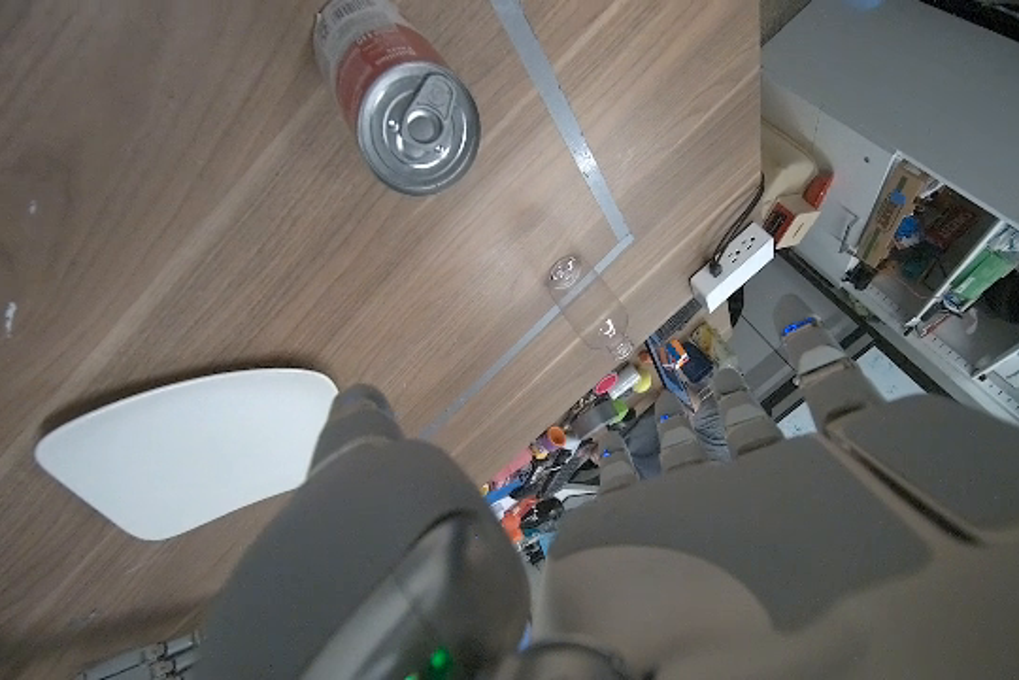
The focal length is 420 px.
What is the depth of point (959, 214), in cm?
170.9
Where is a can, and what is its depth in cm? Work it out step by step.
Location: (408, 106)
Opposite edges: (343, 116), (446, 65)
Apparent size = √((446 − 343)² + (116 − 65)²) = 115 px
Physical size ≈ 5.8 cm
Distance from the camera = focal length × physical size ÷ apparent size = 420 × 5.8 ÷ 115 = 21.2 cm
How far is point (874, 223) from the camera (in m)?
1.638
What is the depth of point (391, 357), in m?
0.475
